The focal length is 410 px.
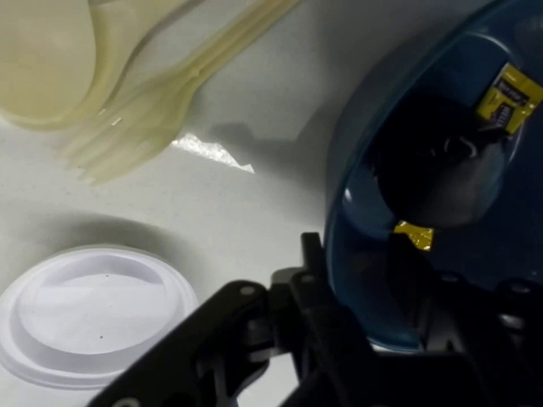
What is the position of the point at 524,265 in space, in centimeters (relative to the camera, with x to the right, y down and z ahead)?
(12.7, 3.1, 20.5)

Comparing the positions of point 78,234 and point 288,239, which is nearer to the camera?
point 78,234

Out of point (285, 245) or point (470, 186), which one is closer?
point (470, 186)

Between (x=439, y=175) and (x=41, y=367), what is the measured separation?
21.9 cm

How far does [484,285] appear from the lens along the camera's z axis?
208mm

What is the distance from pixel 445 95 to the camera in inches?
6.78

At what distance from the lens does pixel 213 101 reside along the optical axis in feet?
0.60

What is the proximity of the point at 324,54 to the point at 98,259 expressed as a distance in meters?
0.14

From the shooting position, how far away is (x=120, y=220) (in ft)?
0.66

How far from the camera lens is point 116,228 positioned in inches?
7.98

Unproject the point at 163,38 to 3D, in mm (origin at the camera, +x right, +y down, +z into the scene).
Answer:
(-41, -64, 162)

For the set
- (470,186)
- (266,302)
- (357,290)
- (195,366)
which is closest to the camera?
(195,366)

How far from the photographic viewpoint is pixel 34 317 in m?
0.21

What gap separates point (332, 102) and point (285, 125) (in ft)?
0.08

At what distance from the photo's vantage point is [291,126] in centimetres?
20.0

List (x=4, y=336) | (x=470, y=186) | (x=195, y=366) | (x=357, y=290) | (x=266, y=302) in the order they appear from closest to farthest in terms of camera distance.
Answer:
(x=195, y=366), (x=266, y=302), (x=470, y=186), (x=357, y=290), (x=4, y=336)

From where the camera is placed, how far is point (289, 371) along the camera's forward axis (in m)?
0.31

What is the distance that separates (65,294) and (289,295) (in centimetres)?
13.7

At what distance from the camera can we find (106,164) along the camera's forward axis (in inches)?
6.83

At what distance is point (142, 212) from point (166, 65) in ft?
0.23

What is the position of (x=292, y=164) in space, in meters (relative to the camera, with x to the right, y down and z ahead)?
(0.011, -0.020, 0.212)

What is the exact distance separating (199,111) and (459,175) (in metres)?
0.11

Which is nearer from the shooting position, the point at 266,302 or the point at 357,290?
the point at 266,302
